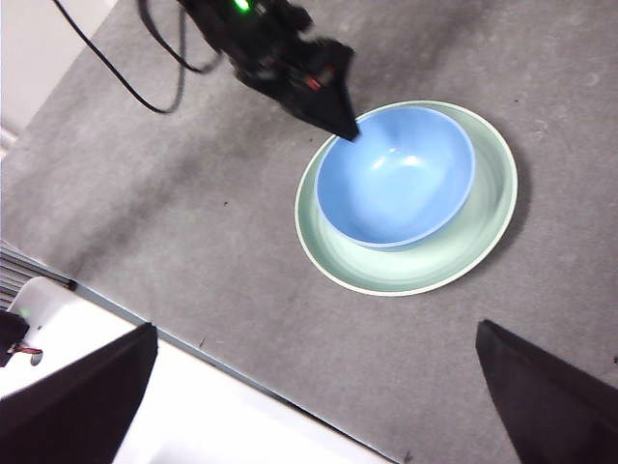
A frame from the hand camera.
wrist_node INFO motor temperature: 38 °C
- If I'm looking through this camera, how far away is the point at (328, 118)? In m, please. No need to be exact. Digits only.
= 0.36
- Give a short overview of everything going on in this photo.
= A blue bowl sits on a pale green plate on a grey surface, with a black robotic gripper or arm with a cable reaching in from the top. A white surface fills the lower left. Dark, blurry gripper parts show at the bottom corners.
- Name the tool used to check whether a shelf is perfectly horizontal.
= A spirit level
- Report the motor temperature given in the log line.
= The motor temperature is 38 °C.
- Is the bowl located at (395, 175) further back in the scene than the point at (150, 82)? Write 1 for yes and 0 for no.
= 0
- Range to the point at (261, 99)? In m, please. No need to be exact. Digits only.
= 0.55
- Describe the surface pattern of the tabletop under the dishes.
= The tabletop is grey with a mottled, speckled, concrete-like look.
